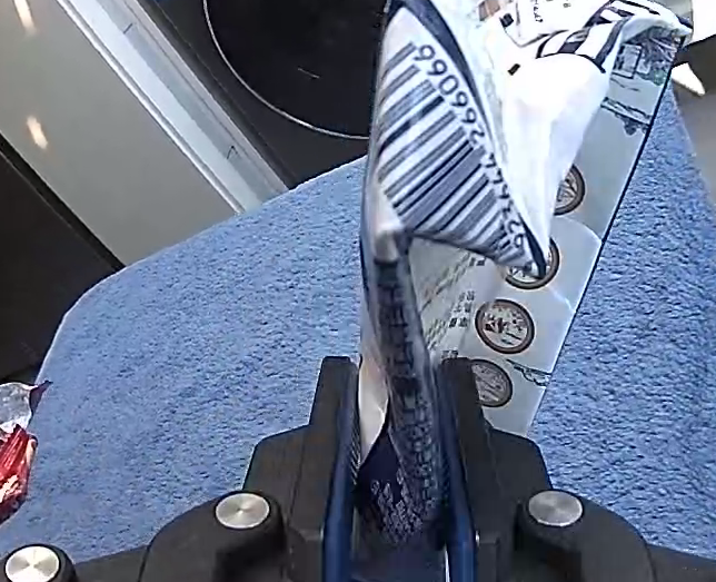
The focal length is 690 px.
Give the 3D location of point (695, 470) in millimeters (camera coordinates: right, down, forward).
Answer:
(127, 72, 235)

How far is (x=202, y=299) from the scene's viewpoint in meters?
0.543

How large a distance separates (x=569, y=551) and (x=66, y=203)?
1.343m

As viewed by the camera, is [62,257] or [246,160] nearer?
[246,160]

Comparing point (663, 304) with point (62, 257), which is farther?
point (62, 257)

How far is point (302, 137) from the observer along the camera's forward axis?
1.151 m

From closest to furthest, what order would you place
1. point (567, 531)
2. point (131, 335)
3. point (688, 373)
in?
point (567, 531) < point (688, 373) < point (131, 335)

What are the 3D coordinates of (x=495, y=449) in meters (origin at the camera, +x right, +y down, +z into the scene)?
(0.019, 0.022, 0.093)

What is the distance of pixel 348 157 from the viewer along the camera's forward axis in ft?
3.809

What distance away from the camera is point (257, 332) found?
470mm

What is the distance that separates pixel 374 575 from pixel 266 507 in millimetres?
31

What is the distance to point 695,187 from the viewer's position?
0.334m

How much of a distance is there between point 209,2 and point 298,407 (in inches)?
31.56

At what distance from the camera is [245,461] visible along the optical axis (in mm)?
388

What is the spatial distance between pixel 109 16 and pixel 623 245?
985mm

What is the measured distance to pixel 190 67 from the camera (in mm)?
1117

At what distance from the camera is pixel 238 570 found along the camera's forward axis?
0.248 feet

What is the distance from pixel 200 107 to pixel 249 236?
684 millimetres

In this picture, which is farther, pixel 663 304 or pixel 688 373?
pixel 663 304

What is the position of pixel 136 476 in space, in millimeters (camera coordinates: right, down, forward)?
(-151, 129, 440)

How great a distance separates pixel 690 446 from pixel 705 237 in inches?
4.60

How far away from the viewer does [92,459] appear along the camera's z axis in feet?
1.594

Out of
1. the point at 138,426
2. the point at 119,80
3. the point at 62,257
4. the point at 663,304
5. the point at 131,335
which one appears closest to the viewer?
the point at 663,304
